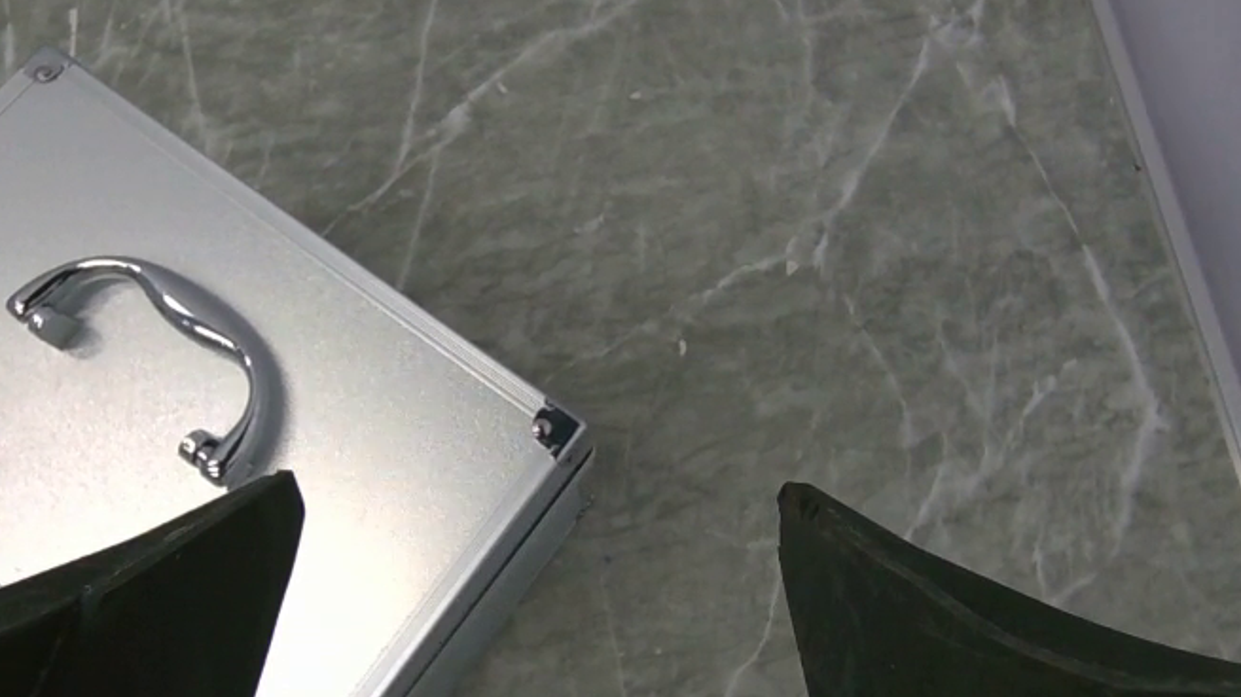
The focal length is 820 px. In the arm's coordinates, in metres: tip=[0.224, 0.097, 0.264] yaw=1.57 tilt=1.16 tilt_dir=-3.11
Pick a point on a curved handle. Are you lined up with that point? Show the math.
Curved handle: at (203, 324)
Spot straight below the gripper: (594, 586)
Error right in the image ≈ -0.117 m
Error up in the image ≈ 0.072 m
Image right, in the arm's axes = (cos(yaw), sin(yaw)) = (cos(1.57), sin(1.57)) = (0.001, 1.000)
Image up, in the arm's axes = (-sin(yaw), cos(yaw)) = (-1.000, 0.001)
Move = error right * image right + error up * image up = -0.117 * (0.001, 1.000) + 0.072 * (-1.000, 0.001) = (-0.072, -0.117) m
New position = tip + move = (0.224, 0.097) + (-0.072, -0.117) = (0.152, -0.020) m
Length of the move = sqrt((-0.072)^2 + (-0.117)^2) = 0.137 m
Lined up (within 0.02 m)? 0.137 >= 0.02, so no
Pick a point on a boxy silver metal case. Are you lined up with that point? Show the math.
Boxy silver metal case: at (76, 307)
Spot straight below the gripper: (594, 586)
Error right in the image ≈ -0.165 m
Error up in the image ≈ 0.082 m
Image right, in the arm's axes = (cos(yaw), sin(yaw)) = (cos(1.57), sin(1.57)) = (0.001, 1.000)
Image up, in the arm's axes = (-sin(yaw), cos(yaw)) = (-1.000, 0.001)
Move = error right * image right + error up * image up = -0.165 * (0.001, 1.000) + 0.082 * (-1.000, 0.001) = (-0.082, -0.165) m
New position = tip + move = (0.224, 0.097) + (-0.082, -0.165) = (0.142, -0.068) m
Length of the move = sqrt((-0.082)^2 + (-0.165)^2) = 0.184 m
Lined up (within 0.02 m)? 0.184 >= 0.02, so no
